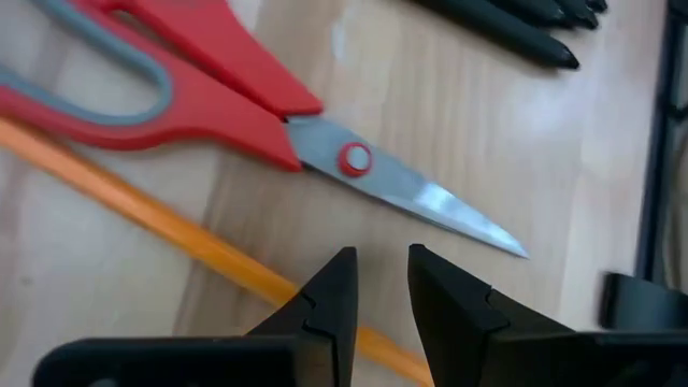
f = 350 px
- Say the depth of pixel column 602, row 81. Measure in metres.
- 0.159 m
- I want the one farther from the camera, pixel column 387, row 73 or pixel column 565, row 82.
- pixel column 565, row 82
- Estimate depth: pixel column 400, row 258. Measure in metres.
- 0.118 m
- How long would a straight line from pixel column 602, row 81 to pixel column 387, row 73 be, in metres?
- 0.112 m
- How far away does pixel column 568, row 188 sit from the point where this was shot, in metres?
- 0.148 m
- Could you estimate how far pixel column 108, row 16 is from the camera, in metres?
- 0.088 m
